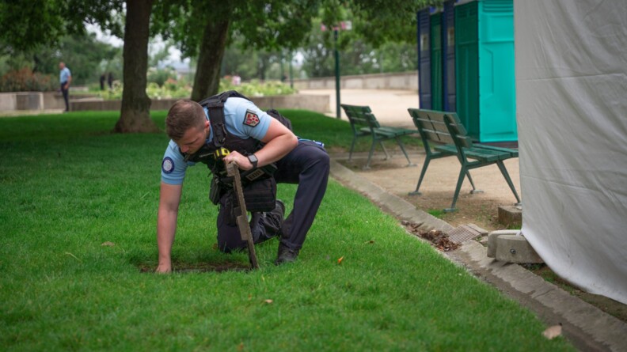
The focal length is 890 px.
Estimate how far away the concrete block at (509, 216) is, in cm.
797.7
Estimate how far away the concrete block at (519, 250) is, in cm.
632.4
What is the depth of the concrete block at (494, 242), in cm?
643.4
